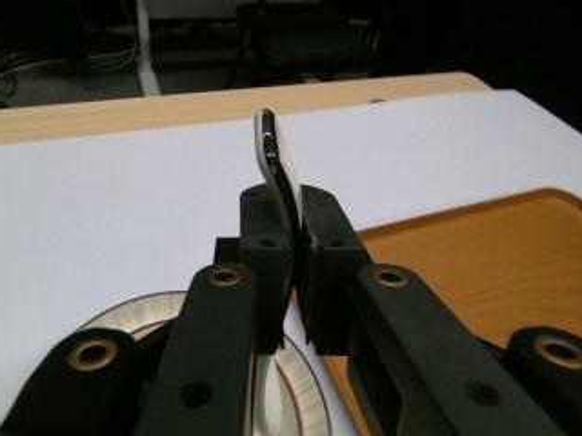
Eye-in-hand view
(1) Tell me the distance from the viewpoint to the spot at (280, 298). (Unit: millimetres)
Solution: 86 millimetres
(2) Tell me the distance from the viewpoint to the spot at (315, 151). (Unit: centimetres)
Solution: 45.4 centimetres
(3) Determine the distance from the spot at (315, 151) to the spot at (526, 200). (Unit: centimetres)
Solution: 24.4 centimetres
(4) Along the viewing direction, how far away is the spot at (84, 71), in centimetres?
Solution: 166.6 centimetres
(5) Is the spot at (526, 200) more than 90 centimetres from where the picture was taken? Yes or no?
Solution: no
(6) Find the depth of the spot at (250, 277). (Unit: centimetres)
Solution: 7.7 centimetres
